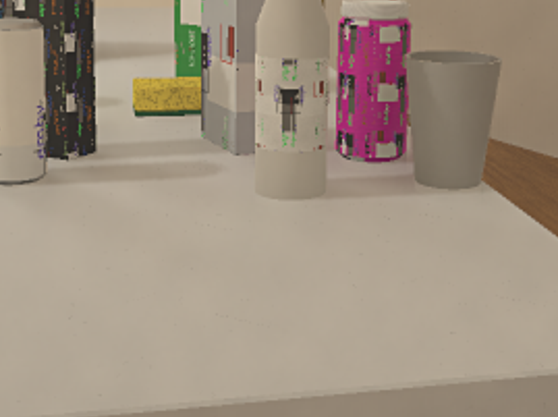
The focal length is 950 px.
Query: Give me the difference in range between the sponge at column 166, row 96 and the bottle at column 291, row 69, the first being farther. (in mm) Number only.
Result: 337
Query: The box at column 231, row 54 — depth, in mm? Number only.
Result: 896
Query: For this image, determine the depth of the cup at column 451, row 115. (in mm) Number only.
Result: 781
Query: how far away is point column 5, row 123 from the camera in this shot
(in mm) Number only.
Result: 793
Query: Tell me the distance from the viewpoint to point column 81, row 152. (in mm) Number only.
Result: 904
